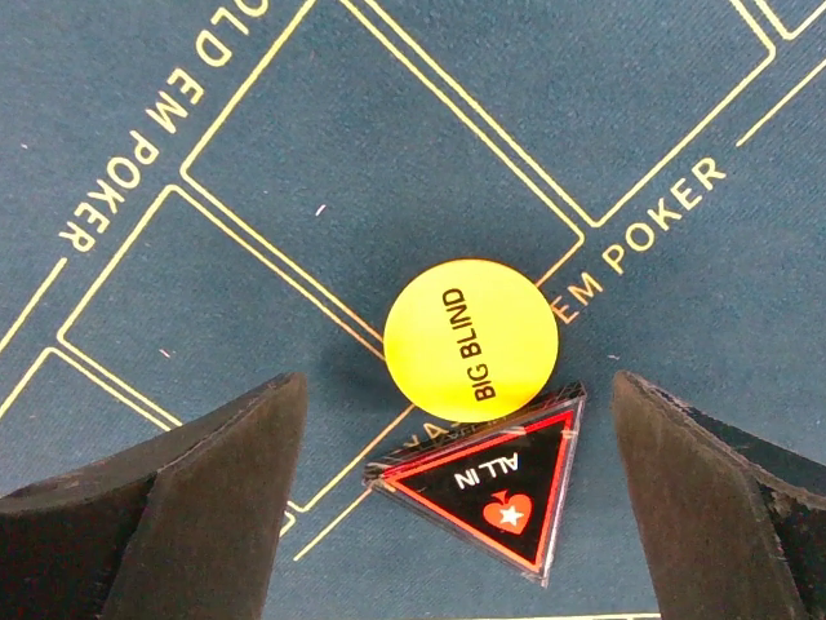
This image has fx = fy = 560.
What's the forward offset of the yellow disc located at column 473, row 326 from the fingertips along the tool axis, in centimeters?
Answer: I'd say 2 cm.
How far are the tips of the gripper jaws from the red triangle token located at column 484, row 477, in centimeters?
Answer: I estimate 3 cm.
